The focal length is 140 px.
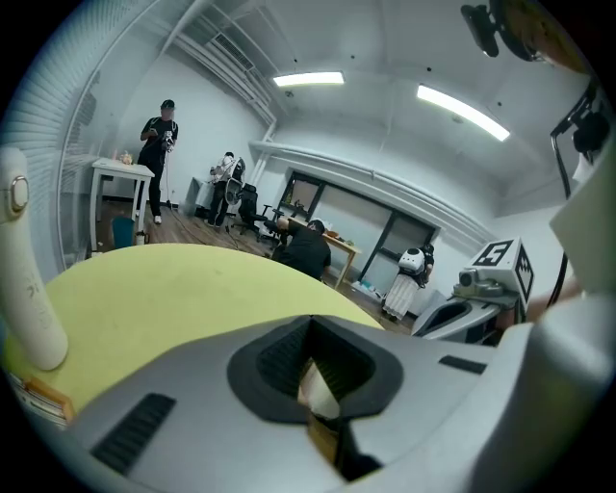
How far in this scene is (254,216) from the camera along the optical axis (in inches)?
110.55

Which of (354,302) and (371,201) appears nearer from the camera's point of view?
(354,302)

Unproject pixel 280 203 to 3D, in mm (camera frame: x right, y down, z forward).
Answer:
(-670, -1028, 3479)

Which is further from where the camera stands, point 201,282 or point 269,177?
point 269,177

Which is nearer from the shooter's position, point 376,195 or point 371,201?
point 376,195

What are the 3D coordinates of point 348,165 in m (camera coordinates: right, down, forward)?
(0.683, -1.330, 2.186)

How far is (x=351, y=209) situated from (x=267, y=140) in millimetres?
2497

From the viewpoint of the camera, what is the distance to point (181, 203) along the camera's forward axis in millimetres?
2210

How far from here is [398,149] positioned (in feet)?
7.14

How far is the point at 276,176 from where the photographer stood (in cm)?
317.6

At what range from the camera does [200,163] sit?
2259 millimetres

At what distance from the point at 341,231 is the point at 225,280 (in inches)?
114.13

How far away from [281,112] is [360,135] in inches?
80.75

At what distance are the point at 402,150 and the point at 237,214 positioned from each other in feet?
13.07

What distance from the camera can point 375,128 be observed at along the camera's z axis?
2.27 metres

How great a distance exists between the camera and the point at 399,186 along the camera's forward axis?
194.2cm

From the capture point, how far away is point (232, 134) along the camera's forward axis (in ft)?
7.98
